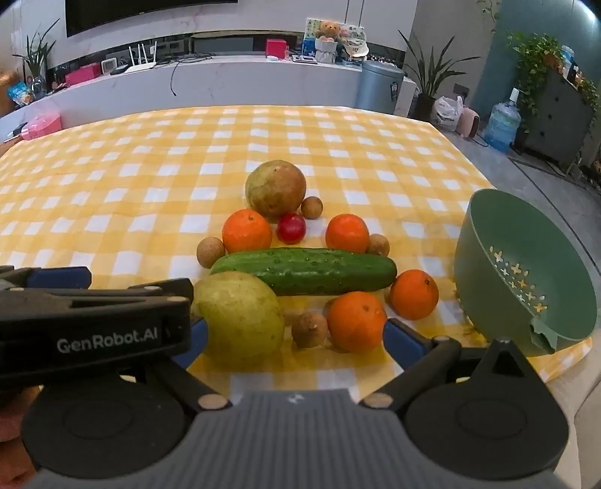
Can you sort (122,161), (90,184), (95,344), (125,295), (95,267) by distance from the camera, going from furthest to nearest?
(122,161), (90,184), (95,267), (125,295), (95,344)

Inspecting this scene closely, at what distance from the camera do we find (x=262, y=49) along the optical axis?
4.933 feet

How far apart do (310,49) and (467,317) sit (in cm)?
186.7

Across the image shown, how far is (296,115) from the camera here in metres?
0.510

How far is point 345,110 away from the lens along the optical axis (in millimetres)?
571

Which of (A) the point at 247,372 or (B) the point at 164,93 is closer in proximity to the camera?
(A) the point at 247,372

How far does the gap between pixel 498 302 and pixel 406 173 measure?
281 millimetres

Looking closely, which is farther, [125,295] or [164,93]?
[164,93]

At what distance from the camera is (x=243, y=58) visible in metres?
1.395

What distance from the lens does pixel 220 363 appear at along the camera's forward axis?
193 mm

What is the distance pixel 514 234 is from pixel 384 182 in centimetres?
19.5

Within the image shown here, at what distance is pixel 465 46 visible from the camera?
4.790ft

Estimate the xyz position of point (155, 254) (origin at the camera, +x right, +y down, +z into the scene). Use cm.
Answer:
(-13.7, 0.2, 25.1)

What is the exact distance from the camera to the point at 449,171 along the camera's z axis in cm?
43.4

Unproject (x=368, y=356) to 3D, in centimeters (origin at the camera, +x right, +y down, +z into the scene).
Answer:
(5.7, 8.3, 20.9)

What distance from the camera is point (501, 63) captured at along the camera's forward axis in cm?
151.3

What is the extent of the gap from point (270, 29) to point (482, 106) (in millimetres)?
1895

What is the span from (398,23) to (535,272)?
1.994 meters

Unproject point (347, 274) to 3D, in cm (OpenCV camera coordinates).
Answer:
(4.0, 1.8, 22.2)

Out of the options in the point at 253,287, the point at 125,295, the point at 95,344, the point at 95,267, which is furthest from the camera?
the point at 95,267

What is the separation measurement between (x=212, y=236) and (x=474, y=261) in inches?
9.01

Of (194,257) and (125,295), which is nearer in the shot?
(125,295)

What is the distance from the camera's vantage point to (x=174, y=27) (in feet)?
4.095
